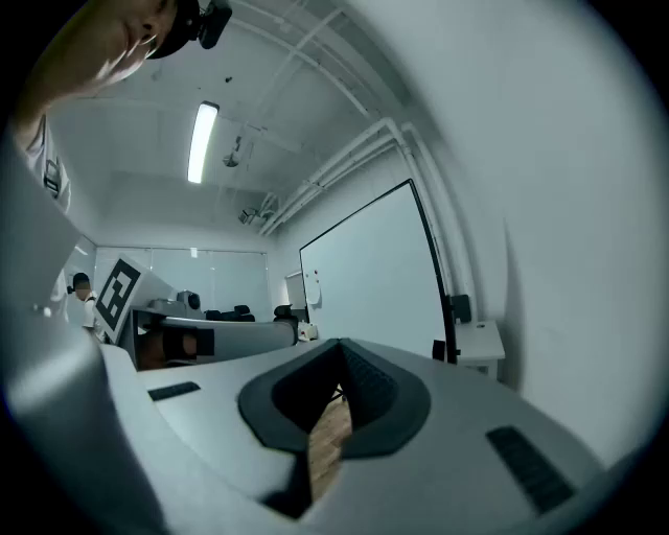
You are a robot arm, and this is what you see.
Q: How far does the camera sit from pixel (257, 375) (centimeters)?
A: 5.8 centimeters.
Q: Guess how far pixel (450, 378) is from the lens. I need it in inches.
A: 2.1 inches.
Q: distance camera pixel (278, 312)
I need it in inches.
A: 86.0 inches.
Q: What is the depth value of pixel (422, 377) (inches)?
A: 2.3 inches.
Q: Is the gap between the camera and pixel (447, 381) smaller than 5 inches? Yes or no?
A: Yes.
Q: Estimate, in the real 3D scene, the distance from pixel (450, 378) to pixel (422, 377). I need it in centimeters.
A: 1.3 centimeters.
